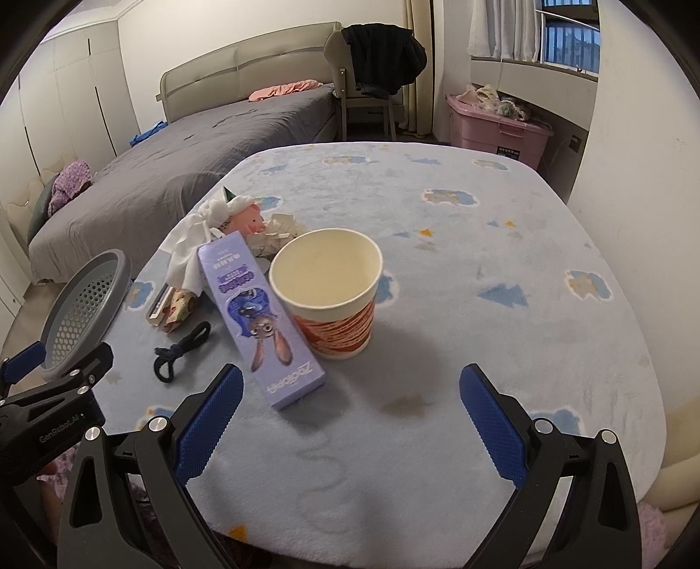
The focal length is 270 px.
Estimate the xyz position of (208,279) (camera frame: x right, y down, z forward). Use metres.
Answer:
(-0.115, -0.015, 0.194)

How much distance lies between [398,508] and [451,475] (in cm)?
4.2

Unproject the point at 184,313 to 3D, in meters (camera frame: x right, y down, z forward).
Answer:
(-0.163, 0.015, 0.226)

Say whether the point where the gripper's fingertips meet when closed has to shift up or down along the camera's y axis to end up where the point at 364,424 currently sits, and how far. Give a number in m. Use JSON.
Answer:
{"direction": "down", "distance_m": 0.051}

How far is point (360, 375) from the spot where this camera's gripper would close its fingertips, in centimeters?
7.3

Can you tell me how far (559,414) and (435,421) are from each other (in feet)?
0.361

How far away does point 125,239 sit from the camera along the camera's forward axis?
0.552 metres

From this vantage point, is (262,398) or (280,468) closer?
(280,468)

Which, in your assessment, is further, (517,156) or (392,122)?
(392,122)

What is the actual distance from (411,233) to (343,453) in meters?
0.245

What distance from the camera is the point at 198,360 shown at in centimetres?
21.2

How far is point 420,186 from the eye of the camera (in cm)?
38.7

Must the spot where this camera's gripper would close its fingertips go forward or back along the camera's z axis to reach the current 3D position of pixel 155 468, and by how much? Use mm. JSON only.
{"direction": "back", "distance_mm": 84}

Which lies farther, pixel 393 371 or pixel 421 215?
pixel 421 215

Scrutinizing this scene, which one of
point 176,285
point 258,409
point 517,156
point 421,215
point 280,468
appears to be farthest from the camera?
point 517,156

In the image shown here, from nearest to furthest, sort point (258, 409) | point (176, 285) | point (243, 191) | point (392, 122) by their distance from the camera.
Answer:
point (258, 409) → point (176, 285) → point (243, 191) → point (392, 122)

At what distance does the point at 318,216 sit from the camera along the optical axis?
0.345 m

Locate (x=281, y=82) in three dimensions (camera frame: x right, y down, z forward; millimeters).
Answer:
(-597, -1831, 1671)

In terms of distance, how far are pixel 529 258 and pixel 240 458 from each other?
35.5 cm

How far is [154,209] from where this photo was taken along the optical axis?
1.591 ft

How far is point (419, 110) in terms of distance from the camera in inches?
66.30

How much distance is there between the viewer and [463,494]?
0.433ft

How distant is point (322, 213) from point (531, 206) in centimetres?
33.4

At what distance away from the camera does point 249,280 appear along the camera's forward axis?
0.198 m

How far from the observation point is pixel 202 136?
83.6 centimetres

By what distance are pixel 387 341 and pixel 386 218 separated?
0.179 metres

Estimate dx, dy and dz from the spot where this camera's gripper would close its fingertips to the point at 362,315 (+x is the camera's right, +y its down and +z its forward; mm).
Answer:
(6, -26, 37)
